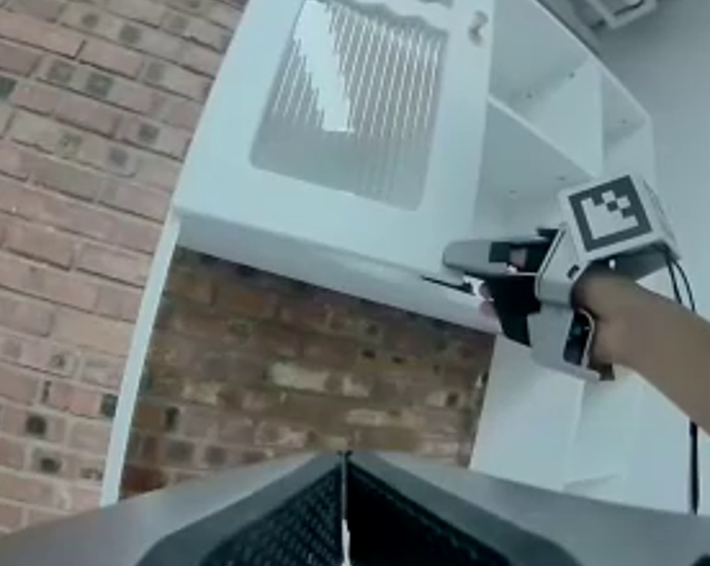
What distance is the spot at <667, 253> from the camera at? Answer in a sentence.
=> It's about 0.257 metres away.
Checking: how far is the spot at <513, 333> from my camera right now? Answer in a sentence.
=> It's about 0.367 metres away.
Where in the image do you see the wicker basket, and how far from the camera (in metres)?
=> No wicker basket in view, so I can't say.
